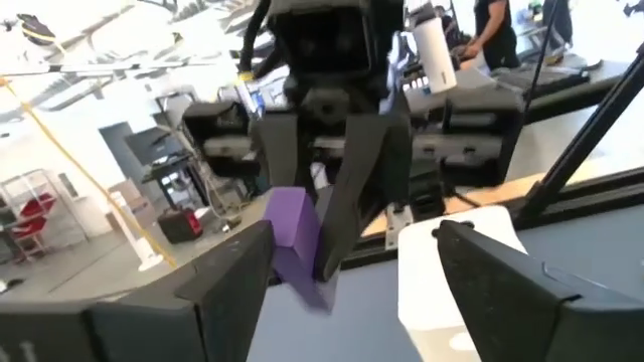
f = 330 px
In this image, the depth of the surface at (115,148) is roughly 434.6cm.
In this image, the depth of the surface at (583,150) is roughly 42.7cm.
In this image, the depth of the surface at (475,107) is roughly 15.3cm.
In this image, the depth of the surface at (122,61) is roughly 427.7cm.
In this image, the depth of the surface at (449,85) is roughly 94.4cm.
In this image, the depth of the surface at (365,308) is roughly 44.8cm.
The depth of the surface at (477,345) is 8.4cm.
